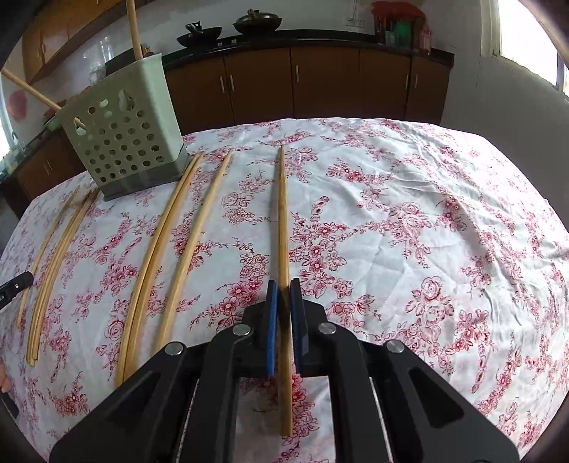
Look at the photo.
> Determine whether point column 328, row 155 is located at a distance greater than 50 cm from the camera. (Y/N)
N
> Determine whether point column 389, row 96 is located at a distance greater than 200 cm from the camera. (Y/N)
N
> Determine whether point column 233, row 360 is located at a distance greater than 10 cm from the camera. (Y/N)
N
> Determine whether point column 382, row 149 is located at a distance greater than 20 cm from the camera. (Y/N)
Y
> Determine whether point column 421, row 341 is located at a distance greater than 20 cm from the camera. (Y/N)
N
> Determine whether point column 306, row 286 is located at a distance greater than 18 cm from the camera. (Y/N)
N
